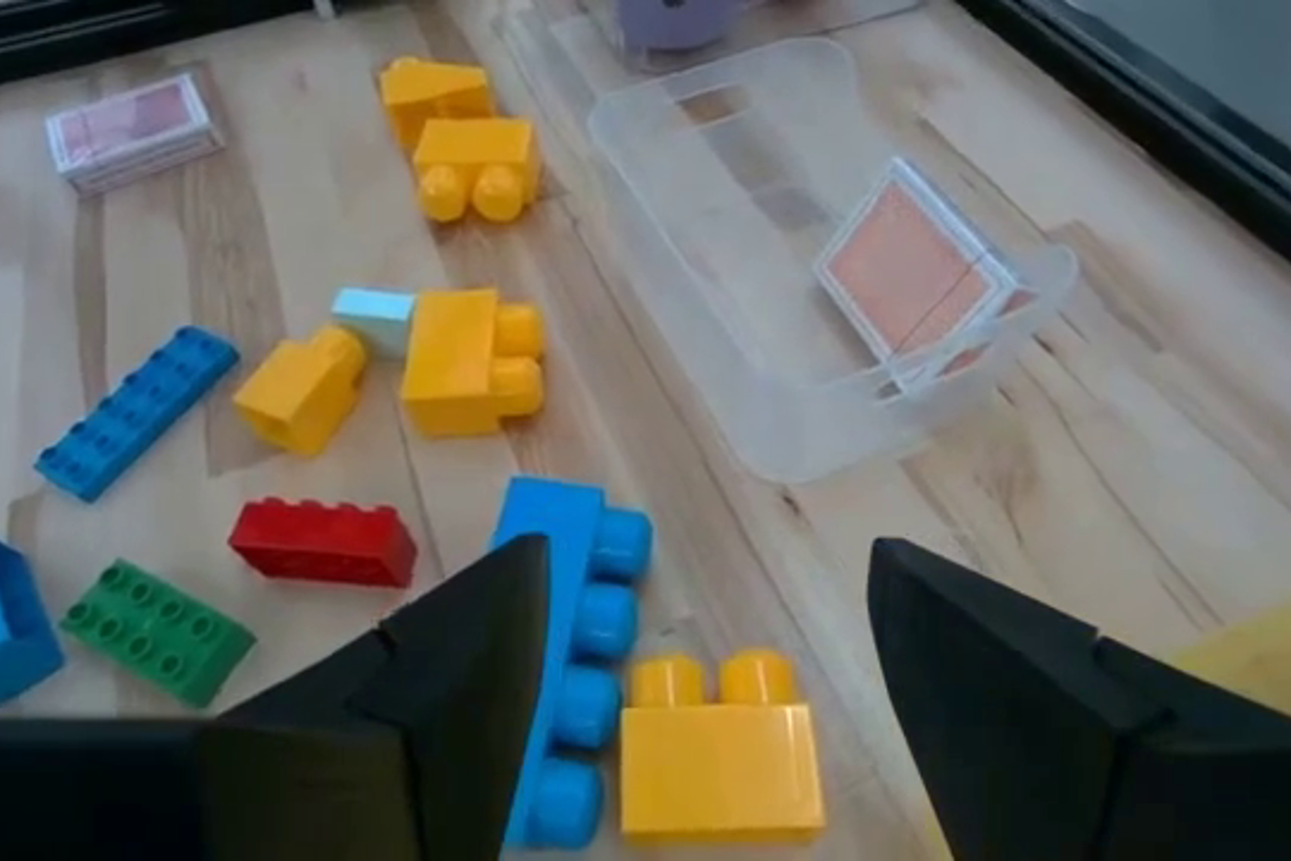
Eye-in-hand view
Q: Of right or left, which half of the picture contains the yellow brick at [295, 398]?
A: left
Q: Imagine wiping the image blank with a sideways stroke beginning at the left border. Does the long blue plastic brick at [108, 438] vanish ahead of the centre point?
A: yes
